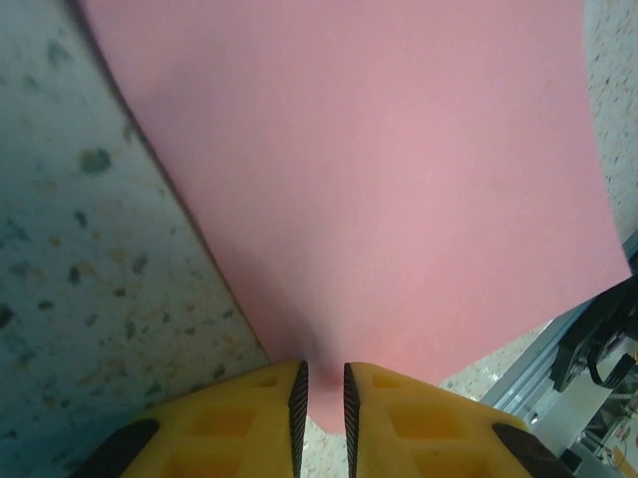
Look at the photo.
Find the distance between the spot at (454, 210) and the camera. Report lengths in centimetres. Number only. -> 10.6
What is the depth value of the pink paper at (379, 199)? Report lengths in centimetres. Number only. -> 8.5
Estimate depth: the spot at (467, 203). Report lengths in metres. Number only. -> 0.109
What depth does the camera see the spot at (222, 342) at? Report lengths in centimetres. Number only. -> 7.4
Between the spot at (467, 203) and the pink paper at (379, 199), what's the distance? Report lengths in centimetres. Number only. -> 3.8
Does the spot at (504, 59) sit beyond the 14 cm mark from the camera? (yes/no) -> no
